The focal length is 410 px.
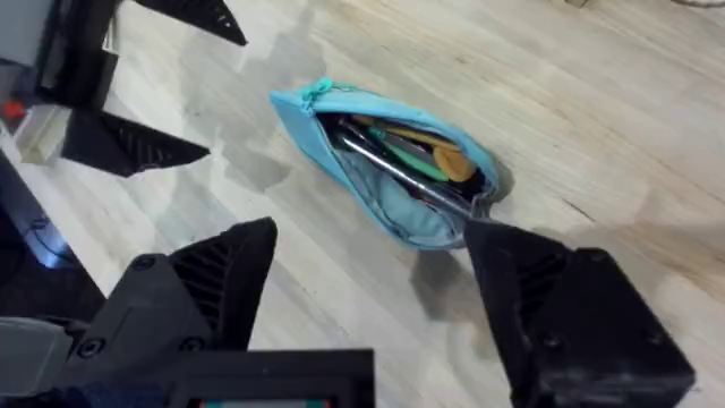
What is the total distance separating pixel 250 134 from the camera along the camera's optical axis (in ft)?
1.633

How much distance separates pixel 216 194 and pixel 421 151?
27.3 cm

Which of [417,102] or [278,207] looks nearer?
[417,102]

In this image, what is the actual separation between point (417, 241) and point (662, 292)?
191mm

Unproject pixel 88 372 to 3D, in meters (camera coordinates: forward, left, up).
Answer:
(0.102, 0.069, -0.043)

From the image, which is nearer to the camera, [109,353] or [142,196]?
[109,353]

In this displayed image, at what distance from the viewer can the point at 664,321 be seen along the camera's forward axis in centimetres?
31.6

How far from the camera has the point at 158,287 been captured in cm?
13.0

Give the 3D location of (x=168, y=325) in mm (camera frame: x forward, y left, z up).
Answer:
(116, 56, -36)

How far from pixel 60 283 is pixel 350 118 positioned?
2.273 m

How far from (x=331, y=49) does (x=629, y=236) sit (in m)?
0.344

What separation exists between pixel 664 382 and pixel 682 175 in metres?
0.292

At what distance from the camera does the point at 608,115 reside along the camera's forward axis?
13.58 inches

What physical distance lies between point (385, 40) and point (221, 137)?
235 mm

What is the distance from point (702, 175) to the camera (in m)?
0.315

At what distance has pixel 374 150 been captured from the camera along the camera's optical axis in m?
0.367

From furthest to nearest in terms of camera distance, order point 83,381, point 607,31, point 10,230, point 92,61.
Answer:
point 10,230 > point 607,31 > point 92,61 > point 83,381

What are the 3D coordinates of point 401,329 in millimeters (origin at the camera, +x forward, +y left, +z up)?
(400, -33, -127)

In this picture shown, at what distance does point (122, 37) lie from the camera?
2.014 feet

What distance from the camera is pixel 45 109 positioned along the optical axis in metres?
0.617

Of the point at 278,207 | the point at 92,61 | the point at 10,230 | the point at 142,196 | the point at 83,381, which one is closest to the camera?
the point at 83,381

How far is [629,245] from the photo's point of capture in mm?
330

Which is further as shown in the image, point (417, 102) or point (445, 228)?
point (417, 102)
